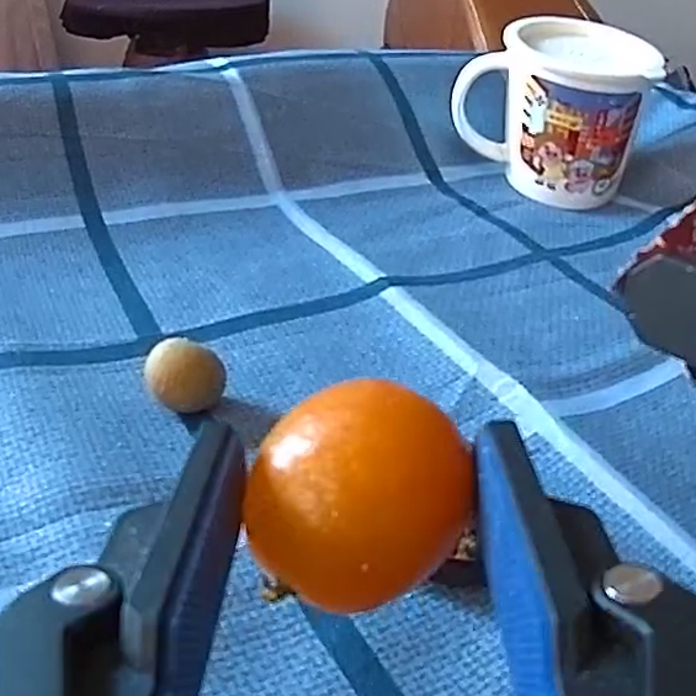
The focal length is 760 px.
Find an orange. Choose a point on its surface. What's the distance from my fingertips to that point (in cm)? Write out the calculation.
Where the fingertips would meet: at (355, 448), depth: about 13.1 cm
Orange: at (357, 490), depth: about 10.7 cm
Ahead = object depth - fingertip depth = 10.7 - 13.1 = -2.4 cm
Right of the fingertips: about 0.0 cm
Down from the fingertips: about 0.0 cm
Distance = sqrt(ahead^2 + right^2 + down^2) = sqrt((-2.4)^2 + 0.0^2 + 0.0^2) = 2.4 cm
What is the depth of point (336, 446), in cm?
11.1
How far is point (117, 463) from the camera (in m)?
0.223
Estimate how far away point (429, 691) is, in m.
0.164
